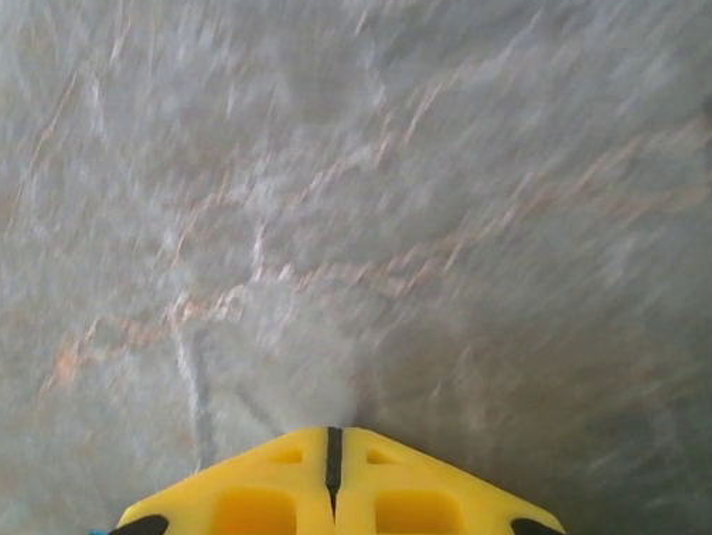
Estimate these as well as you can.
- How far away does the point at column 163, row 13 sit from the point where this was shot, in cm? Round it.
= 11
- How far is the point at column 443, row 207 away from the point at column 247, row 343, in cm? Round it.
= 5
- Which of the point at column 443, row 207 and the point at column 247, row 343 is at the greater distance from the camera?
= point at column 247, row 343
- Any idea how far the point at column 404, row 504 is from the point at column 466, row 218, in cm? Round it.
= 4
- how far away is the point at column 404, row 504 from the camera in this shot
(in cm) Round it.
= 7
- How far into the scene is the point at column 65, row 13, counting from the camera, in cm? Round it.
= 13
